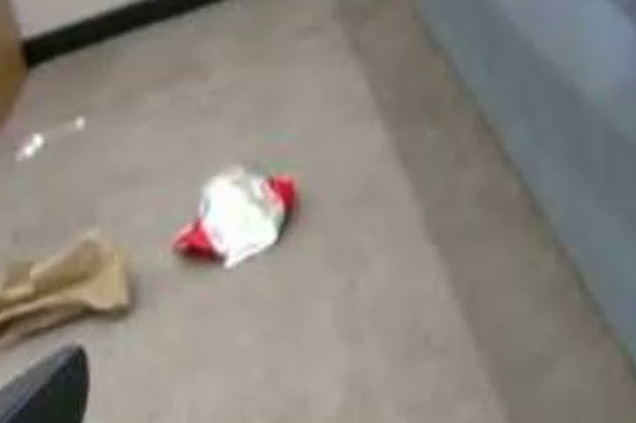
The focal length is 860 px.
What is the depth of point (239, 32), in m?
1.729
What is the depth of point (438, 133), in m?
1.158
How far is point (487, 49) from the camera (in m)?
0.898
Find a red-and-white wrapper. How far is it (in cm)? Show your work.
Position in the image: (244, 209)
Edges: (201, 198), (278, 239)
Apparent size = sqrt((278 - 201)**2 + (239 - 198)**2) = 87 px
True size ~ 9.9 cm
Depth = focal length * true size / apparent size = 860 * 9.9 / 87 = 97.9 cm
